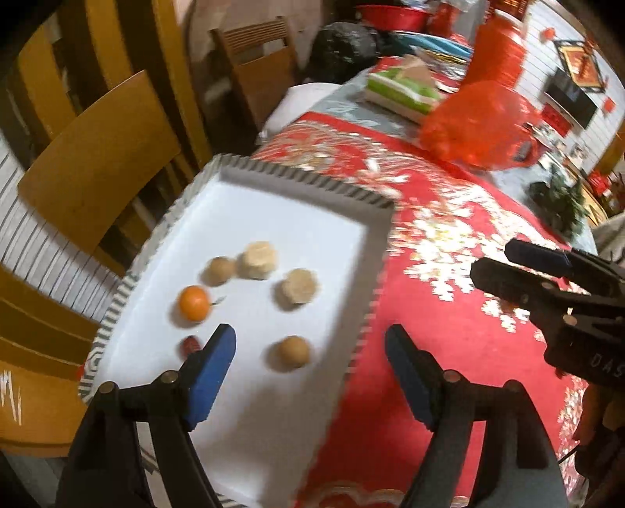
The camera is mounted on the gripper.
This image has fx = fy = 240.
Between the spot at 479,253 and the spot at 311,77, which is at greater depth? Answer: The spot at 311,77.
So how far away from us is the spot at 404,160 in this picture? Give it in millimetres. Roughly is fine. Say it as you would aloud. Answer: Three hundred twenty-six millimetres.
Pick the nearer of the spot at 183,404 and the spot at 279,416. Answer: The spot at 183,404.
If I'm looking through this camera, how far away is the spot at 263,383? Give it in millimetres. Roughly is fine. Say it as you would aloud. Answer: One hundred eighty-five millimetres.
